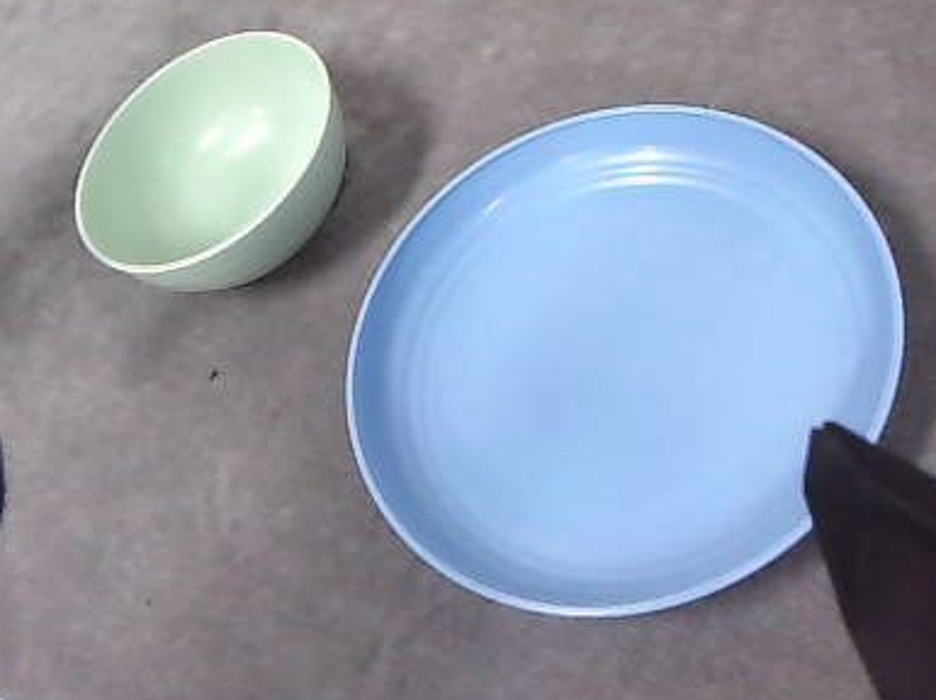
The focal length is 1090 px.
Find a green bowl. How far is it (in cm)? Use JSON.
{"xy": [207, 178], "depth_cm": 55.8}
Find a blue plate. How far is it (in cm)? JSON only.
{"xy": [609, 336], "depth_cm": 40.6}
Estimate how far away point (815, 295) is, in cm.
38.0
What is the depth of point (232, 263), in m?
0.464
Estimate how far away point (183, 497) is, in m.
0.454
